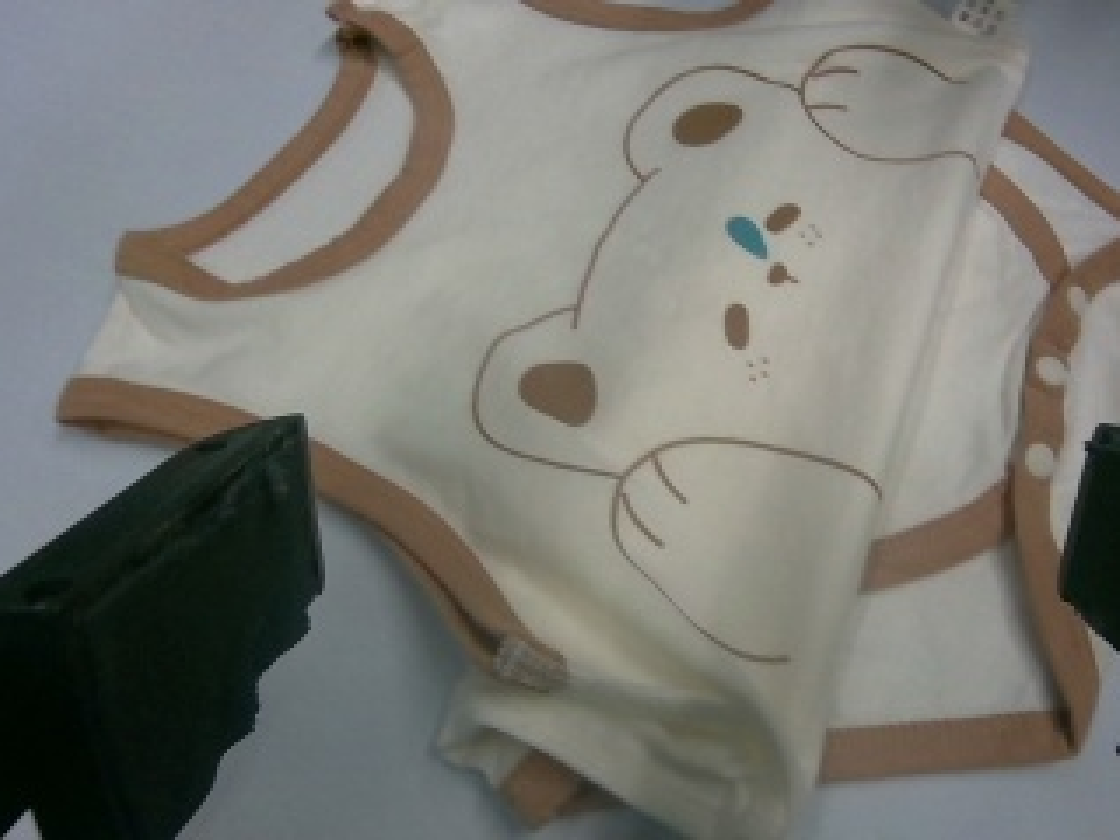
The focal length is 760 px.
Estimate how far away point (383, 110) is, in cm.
25.2
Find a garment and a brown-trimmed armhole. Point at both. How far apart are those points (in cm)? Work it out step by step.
Garment: pixel (589, 327), depth ≈ 21.3 cm
Brown-trimmed armhole: pixel (152, 257), depth ≈ 22.1 cm
Difference across the image ≈ 13.1 cm
Depth difference = 22.1 - 21.3 = 0.8 cm
Distance = sqrt(difference across the image^2 + depth difference^2) = sqrt(13.1^2 + 0.8^2) = 13.1 cm
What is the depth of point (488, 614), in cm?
16.1
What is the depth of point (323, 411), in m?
0.199
